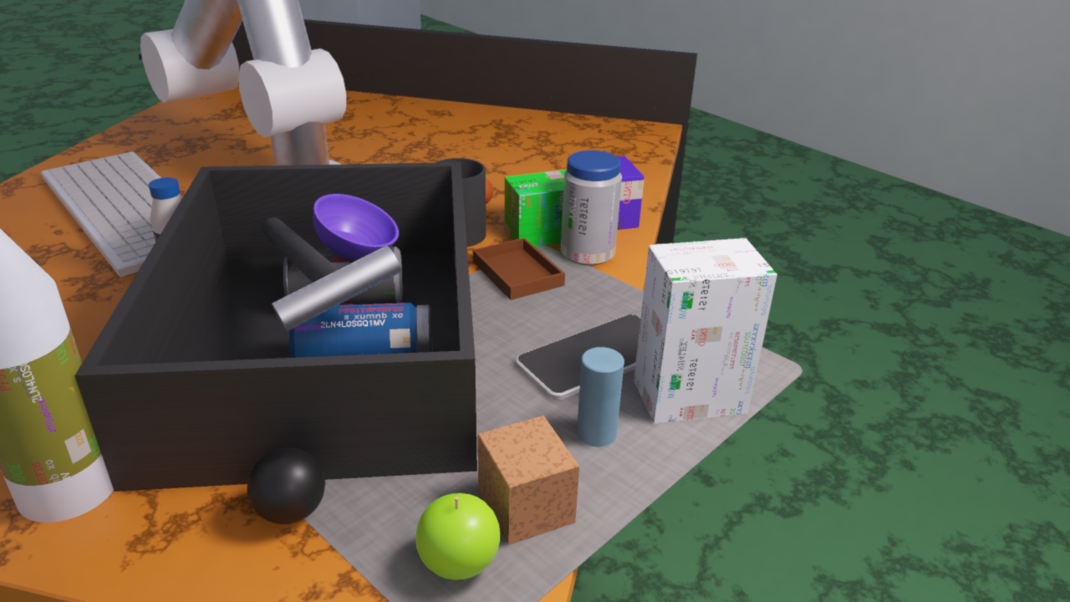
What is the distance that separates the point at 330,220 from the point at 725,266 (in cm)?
43.0

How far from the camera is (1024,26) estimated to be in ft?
8.304

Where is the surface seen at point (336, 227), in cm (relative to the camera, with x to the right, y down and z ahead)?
(-21.7, -8.1, 89.4)

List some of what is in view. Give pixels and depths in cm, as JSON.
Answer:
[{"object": "ball", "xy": [286, 486], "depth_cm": 62.0}, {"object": "bowl", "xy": [353, 226], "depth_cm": 90.5}]

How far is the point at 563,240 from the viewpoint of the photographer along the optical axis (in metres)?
1.021

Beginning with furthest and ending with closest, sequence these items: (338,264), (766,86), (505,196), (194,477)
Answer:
(766,86), (505,196), (338,264), (194,477)

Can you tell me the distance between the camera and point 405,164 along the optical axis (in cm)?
97.2

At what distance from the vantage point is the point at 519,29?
4.331 metres

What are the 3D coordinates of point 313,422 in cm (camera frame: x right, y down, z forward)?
(-17.9, 9.8, 66.2)

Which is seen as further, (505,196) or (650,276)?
(505,196)

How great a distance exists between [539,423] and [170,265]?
0.406 m

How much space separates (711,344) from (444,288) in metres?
0.355

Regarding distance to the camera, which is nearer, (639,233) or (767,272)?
(767,272)

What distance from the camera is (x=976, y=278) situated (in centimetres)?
238.4

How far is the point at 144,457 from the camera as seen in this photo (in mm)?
663

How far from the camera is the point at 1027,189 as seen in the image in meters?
2.680

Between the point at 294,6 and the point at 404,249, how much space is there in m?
0.344

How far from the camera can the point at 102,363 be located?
637 mm
